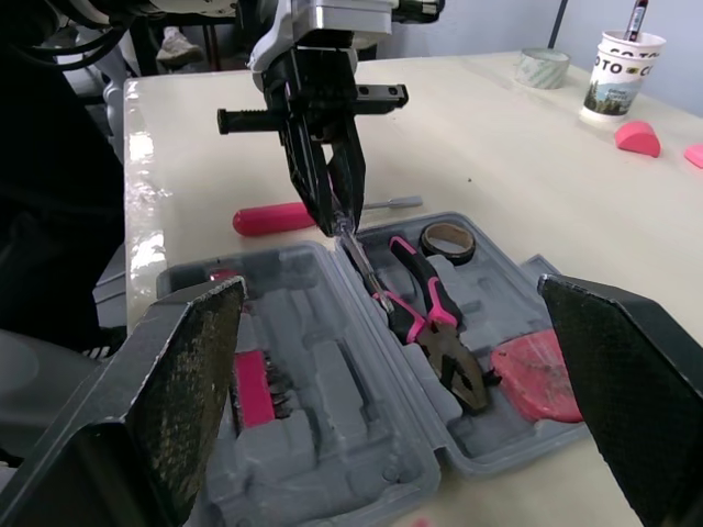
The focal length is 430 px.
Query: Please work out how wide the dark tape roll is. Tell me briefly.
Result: Around 4.2 cm across.
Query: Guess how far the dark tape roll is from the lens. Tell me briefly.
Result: Close to 34.3 cm.
